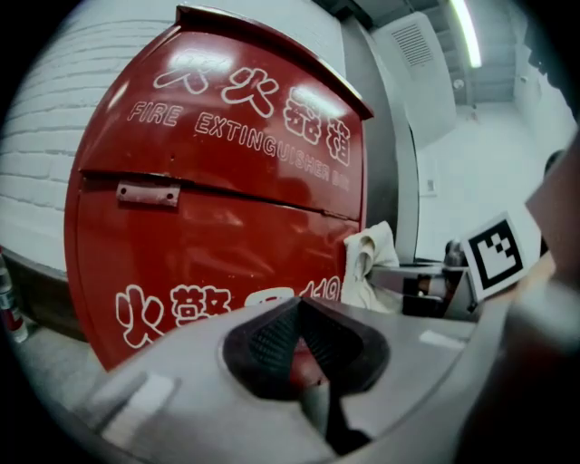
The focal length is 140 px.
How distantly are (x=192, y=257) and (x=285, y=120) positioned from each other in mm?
143

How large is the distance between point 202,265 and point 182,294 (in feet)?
0.09

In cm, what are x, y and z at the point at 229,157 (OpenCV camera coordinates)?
(-4.7, -5.3, 8.7)

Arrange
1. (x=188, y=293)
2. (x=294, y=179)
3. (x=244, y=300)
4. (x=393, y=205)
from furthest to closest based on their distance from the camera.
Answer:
(x=393, y=205) → (x=294, y=179) → (x=244, y=300) → (x=188, y=293)

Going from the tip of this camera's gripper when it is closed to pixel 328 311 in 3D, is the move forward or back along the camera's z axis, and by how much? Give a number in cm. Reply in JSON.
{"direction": "back", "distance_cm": 3.1}

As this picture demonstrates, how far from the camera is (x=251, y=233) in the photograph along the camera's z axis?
104 millimetres

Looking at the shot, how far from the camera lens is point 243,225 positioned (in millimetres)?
100

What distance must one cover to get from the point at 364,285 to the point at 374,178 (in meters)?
0.35

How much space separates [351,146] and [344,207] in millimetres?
97

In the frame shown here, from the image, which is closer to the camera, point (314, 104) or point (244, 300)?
point (244, 300)

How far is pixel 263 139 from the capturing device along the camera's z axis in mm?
100

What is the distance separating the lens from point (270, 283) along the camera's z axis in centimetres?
11.5

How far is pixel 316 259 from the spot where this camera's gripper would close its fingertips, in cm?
4.5

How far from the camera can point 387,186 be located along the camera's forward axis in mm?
347

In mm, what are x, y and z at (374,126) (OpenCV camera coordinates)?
(291, -375, 379)

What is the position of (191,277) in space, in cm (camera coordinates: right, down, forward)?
(-7.1, 3.4, 7.9)

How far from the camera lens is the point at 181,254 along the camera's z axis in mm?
75

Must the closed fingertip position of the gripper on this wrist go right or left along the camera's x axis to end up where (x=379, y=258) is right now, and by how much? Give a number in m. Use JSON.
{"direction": "right", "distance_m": 0.108}

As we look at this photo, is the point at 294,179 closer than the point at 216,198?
No

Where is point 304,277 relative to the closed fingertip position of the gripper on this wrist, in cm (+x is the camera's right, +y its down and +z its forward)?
(0.3, -0.3, 2.8)

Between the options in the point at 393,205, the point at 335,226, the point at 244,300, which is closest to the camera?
the point at 244,300

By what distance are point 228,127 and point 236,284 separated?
12.1cm

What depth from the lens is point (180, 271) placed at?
7.5cm

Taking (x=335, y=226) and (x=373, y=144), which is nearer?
(x=335, y=226)

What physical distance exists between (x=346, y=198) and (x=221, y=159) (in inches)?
6.00

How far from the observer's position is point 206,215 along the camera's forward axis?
3.32 inches

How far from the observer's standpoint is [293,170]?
12.1 cm
